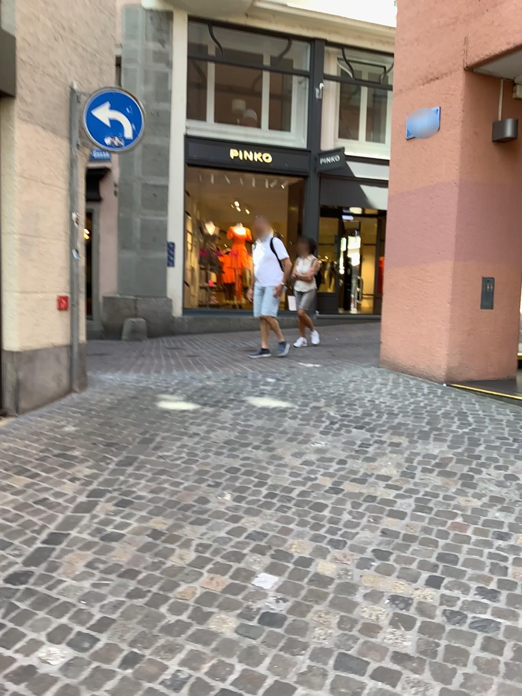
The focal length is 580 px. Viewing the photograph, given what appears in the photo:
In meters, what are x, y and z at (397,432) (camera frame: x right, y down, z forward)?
(0.95, 0.61, 4.11)

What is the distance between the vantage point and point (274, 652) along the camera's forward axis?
197 cm

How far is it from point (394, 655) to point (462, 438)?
2.25 m

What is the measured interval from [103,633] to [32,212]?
3.67 metres

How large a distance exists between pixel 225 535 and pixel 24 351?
275 cm

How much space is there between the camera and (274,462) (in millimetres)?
3629

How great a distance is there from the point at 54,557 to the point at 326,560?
1200 millimetres

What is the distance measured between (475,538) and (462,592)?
44 centimetres

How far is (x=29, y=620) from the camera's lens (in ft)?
7.18

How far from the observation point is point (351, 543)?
264 cm

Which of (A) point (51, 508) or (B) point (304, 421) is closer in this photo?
(A) point (51, 508)

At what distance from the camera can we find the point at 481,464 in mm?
3482

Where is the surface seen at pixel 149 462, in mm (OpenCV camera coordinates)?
(-705, 728, 3658)

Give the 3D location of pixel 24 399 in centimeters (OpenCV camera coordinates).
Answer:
(-192, 43, 472)

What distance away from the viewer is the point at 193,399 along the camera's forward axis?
4.96m

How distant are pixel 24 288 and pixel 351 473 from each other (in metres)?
2.98

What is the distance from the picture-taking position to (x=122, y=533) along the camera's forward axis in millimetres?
2787

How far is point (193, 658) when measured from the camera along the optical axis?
6.43 ft

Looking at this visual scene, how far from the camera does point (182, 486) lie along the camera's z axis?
3.30 metres
